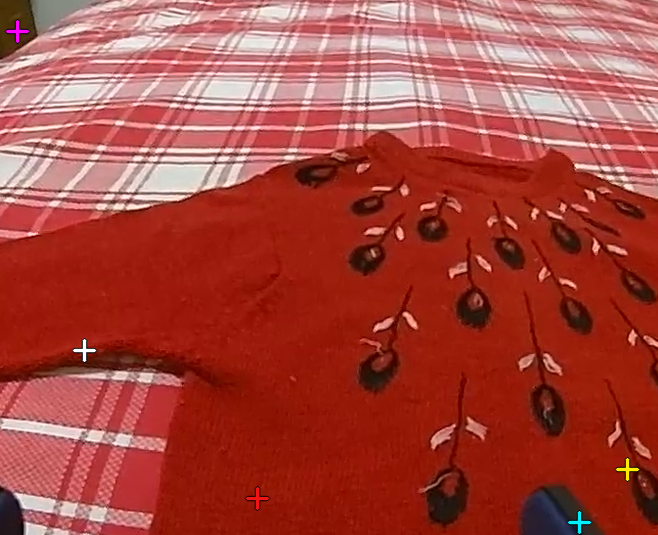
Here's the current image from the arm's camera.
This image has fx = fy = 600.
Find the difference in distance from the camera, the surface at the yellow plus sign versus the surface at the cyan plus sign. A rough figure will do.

15 centimeters.

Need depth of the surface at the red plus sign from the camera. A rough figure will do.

23 centimeters.

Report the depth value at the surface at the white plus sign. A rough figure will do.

29 centimeters.

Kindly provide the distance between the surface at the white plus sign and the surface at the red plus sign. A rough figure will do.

13 centimeters.

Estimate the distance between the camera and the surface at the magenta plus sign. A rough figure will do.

196 centimeters.

